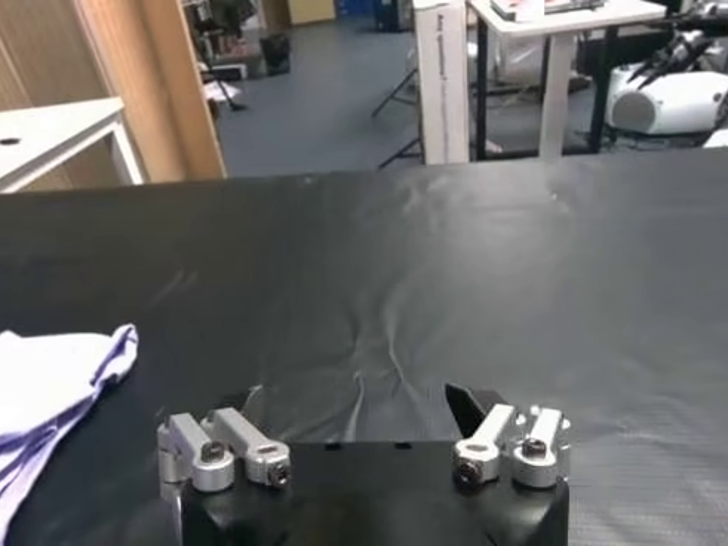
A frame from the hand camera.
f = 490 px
<question>Please report the distance between the lens and the surface at x=630, y=451. (Unit: millimetres) A rough figure will do. Say it as you would aloud.</question>
<answer>two hundred seventy millimetres</answer>
<question>Compute the depth of the surface at x=691, y=517 in camera coordinates. (Unit: millimetres) A rough figure will do. Say it as you would aloud.</question>
<answer>two hundred thirty-nine millimetres</answer>
<question>Need to know the nearer one: the surface at x=45, y=376 or the surface at x=181, y=140.</question>
<answer>the surface at x=45, y=376</answer>
<question>Estimate the camera's range to the surface at x=544, y=144. (Unit: millimetres) A rough figure will do. Say it as you would aloud.</question>
<answer>one thousand four hundred forty-seven millimetres</answer>
